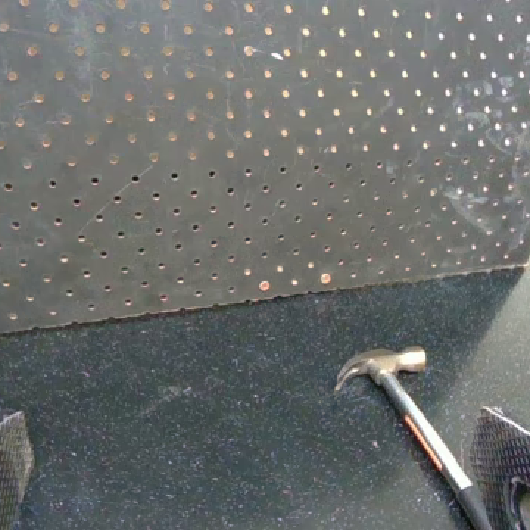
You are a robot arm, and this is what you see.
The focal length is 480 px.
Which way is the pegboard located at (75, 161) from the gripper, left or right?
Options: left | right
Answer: left
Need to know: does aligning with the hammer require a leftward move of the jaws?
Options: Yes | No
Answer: No
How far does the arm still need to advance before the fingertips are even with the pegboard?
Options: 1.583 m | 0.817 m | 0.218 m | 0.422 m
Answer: 0.218 m
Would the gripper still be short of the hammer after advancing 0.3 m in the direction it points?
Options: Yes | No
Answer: No
